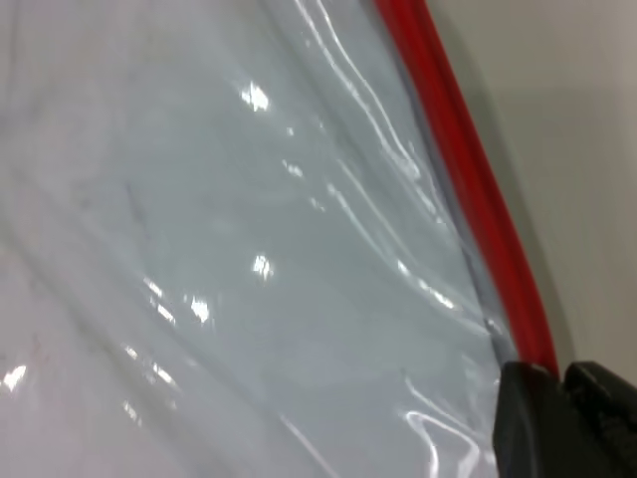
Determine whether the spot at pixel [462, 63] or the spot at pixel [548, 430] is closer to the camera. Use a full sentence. The nearer to the camera, of the spot at pixel [462, 63] and the spot at pixel [548, 430], is the spot at pixel [548, 430].
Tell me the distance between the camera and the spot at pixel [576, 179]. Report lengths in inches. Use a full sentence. The spot at pixel [576, 179] has a depth from the camera of 6.0 inches.
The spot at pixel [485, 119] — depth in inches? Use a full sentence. The estimated depth of the spot at pixel [485, 119] from the camera is 6.6 inches.
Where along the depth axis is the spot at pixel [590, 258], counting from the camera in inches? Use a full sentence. In this image, the depth of the spot at pixel [590, 258] is roughly 5.7 inches.
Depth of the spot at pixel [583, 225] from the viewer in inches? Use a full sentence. The depth of the spot at pixel [583, 225] is 5.8 inches.
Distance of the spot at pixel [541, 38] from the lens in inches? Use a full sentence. From the lens, the spot at pixel [541, 38] is about 6.6 inches away.
